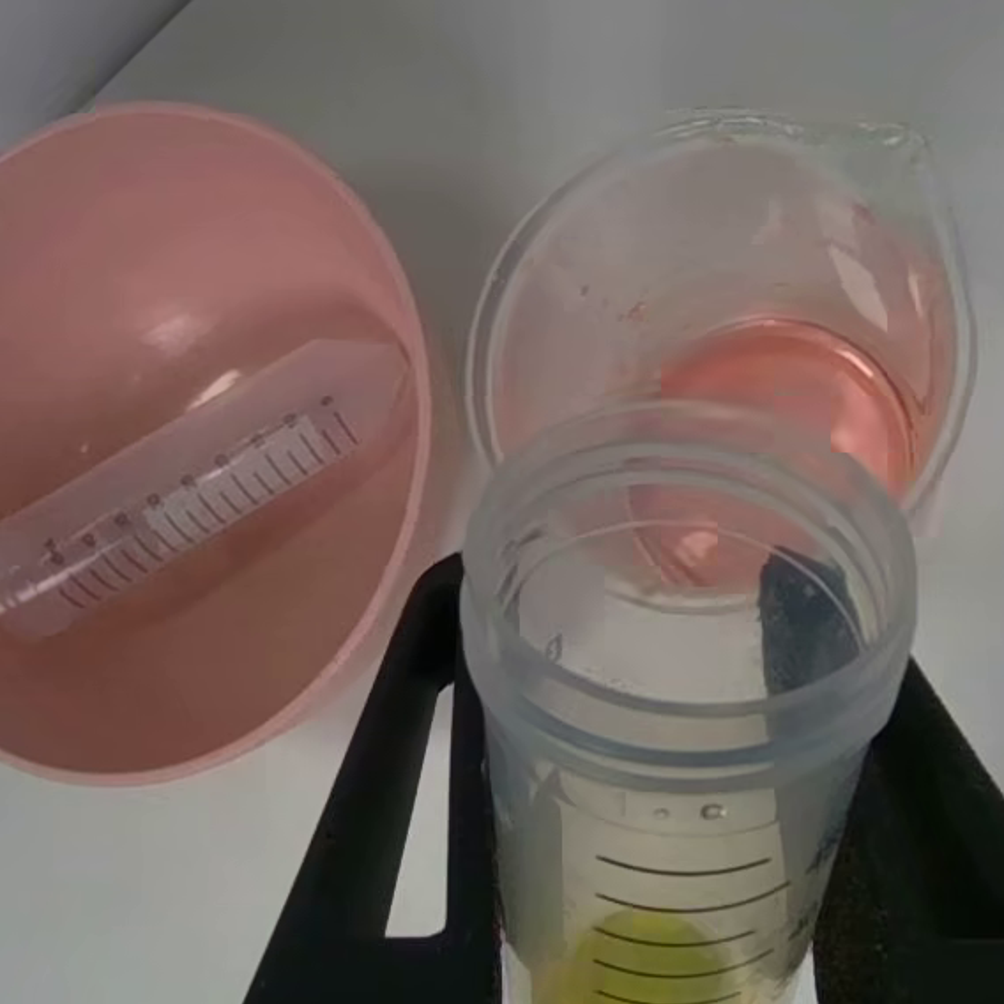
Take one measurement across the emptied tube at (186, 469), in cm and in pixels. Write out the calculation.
True size: about 2.9 cm
Endpoints: (162, 428), (221, 530)
Apparent size = sqrt((221 - 162)^2 + (530 - 428)^2) = 118 px
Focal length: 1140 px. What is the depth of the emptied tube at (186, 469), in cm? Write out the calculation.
Depth = focal length * true size / apparent size = 1140 * 2.9 / 118 = 28.0 cm
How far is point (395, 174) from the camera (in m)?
0.316
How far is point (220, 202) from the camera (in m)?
0.276
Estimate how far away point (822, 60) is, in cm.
28.3
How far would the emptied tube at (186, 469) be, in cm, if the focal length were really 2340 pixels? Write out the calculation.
Depth = focal length * true size / apparent size = 2340 * 2.9 / 118 = 57.5 cm
